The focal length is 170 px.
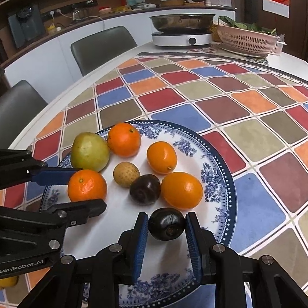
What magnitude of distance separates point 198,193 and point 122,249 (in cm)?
7.9

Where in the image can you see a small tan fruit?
(126, 174)

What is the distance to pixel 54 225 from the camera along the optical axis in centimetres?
8.8

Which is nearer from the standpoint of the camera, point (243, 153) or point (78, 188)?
point (78, 188)

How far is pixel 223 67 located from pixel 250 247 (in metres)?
0.415

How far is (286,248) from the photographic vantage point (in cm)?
9.7

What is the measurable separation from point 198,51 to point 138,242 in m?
0.591

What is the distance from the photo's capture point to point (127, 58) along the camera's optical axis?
529 mm

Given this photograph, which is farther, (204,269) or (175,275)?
(175,275)

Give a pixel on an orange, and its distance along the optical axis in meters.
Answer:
(87, 185), 0.145 meters

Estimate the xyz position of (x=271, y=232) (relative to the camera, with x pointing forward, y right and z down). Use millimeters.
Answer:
(112, 108, 70)

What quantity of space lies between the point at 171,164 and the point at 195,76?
0.264 meters

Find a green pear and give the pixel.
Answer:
[90, 152]

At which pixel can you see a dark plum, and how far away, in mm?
(145, 189), 140 mm

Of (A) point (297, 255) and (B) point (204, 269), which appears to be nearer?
(B) point (204, 269)

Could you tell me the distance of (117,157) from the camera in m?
0.198

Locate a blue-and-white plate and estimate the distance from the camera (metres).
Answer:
(214, 181), 0.147 metres

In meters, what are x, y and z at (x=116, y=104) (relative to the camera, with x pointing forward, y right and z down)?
(0.298, -0.072, -0.094)

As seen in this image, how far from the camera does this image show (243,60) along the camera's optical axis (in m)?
0.406

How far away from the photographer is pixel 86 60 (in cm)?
62.8

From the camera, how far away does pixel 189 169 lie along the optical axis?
0.166 meters

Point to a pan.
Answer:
(181, 28)

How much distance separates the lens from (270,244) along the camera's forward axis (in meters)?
0.105
